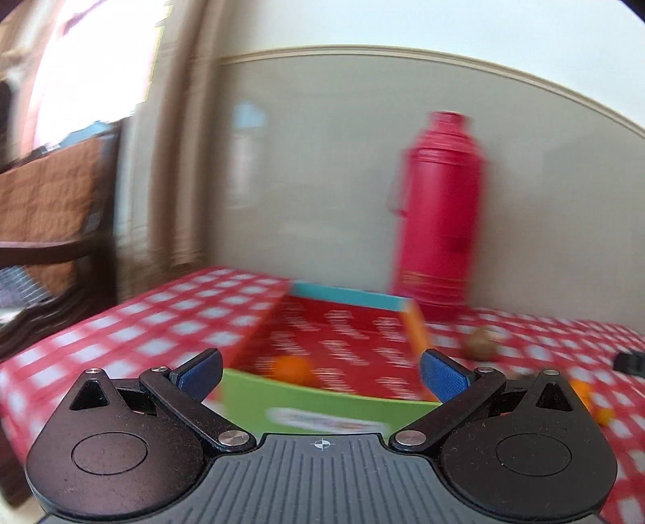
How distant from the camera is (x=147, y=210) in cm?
56.5

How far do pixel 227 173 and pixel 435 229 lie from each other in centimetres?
49.2

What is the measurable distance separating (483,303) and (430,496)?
640 mm

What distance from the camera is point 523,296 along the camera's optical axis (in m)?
0.563

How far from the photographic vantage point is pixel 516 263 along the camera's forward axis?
555mm

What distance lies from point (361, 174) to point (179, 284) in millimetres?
423

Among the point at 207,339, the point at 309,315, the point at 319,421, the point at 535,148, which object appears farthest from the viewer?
the point at 535,148

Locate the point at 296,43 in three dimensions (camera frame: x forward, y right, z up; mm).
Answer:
(562, -61, 567)

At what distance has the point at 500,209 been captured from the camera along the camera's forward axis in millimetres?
542

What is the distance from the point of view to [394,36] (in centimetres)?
50.8

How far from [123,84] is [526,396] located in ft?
4.405

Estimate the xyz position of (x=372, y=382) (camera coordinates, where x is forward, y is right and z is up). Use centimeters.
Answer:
(29.6, 5.2, -10.8)

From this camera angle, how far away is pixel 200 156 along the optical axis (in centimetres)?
61.9

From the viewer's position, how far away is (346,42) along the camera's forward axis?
0.536 m

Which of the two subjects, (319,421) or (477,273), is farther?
(477,273)

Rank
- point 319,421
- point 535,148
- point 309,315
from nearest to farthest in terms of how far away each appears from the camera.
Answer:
point 319,421, point 309,315, point 535,148

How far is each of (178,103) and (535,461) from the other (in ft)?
2.524

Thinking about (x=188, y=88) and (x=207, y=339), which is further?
(x=188, y=88)

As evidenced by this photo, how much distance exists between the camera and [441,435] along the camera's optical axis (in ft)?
0.198

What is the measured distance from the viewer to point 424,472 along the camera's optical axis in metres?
0.049

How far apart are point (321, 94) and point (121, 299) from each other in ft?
2.241

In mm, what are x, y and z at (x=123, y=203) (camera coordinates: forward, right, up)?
(580, -467, 176)

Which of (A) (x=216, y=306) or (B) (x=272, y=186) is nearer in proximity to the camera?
(A) (x=216, y=306)
